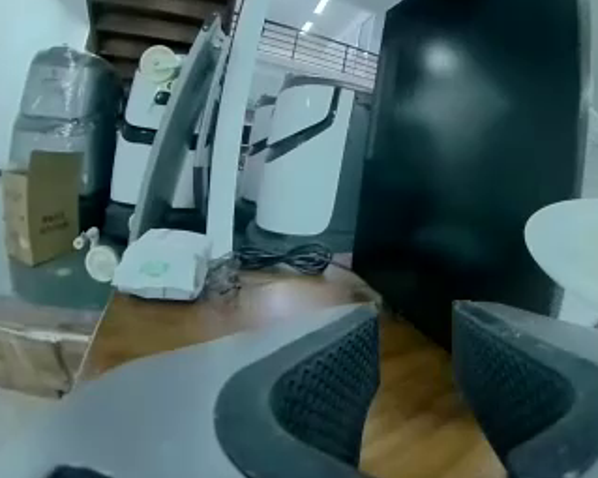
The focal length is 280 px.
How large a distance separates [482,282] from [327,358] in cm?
20.4

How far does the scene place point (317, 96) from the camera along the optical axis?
5.219 feet

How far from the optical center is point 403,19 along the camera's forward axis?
351 millimetres

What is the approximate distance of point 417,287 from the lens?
1.139 ft

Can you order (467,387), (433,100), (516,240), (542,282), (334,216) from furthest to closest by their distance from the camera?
(334,216), (433,100), (516,240), (542,282), (467,387)

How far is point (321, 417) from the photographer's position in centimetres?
8.4

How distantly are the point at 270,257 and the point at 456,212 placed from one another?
39.9cm

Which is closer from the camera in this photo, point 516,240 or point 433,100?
point 516,240

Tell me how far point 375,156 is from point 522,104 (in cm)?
26.9

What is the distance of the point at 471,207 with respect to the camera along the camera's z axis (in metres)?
0.250

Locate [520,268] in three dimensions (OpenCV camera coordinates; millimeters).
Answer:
(159, 31, 170)

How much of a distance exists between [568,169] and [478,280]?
12.9 cm

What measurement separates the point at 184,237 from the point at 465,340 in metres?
0.561

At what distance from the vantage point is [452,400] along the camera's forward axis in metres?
0.256

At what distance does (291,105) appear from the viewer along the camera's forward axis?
1.653 meters

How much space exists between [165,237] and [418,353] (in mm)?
456

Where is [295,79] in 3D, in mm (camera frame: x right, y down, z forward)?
(-78, -960, 1619)

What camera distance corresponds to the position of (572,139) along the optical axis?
0.137m

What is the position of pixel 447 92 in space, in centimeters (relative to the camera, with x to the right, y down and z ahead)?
(16.6, -17.2, 27.0)

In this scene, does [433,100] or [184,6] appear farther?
[184,6]

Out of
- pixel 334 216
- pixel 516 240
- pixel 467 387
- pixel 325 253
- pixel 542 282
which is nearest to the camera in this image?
pixel 467 387

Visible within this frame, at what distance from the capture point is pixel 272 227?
1.876 meters

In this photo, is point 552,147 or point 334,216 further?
point 334,216
